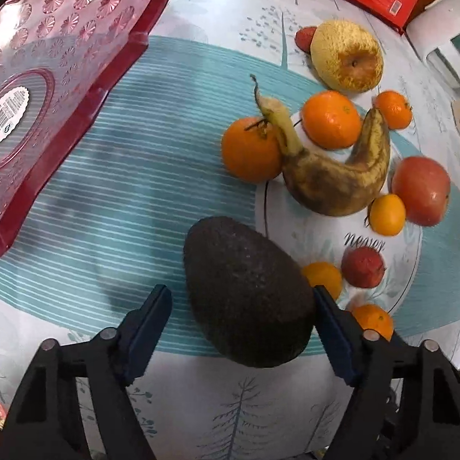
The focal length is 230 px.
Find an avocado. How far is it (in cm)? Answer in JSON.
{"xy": [248, 294], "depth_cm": 8.7}
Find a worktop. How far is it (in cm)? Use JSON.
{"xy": [172, 405], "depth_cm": 11.6}
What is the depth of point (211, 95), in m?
0.14
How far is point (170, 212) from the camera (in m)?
0.13
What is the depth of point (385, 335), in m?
0.12
